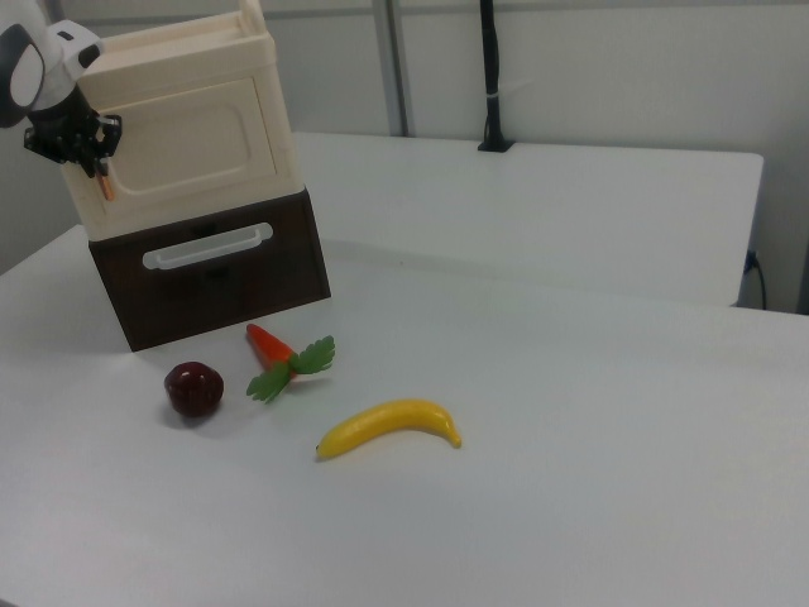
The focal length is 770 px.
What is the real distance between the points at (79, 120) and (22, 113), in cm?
15.7
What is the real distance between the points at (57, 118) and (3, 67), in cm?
17.1
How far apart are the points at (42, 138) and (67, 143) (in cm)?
3.5
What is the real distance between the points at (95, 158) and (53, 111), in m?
0.13
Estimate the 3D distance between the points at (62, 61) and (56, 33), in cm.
5.7
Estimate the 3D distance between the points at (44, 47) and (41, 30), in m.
0.02
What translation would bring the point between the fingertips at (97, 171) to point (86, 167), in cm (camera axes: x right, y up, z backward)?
-0.5, 0.1, 2.8
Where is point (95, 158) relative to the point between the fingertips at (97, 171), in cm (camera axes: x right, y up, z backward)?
1.4, 1.0, 4.3
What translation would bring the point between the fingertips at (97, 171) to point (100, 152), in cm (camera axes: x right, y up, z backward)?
2.2, 1.9, 4.5
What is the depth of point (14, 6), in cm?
81.9
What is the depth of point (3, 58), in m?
0.80
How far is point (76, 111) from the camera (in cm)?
97.6
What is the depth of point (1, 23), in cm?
80.5
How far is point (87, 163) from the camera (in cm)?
109.6
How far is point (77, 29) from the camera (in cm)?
95.6
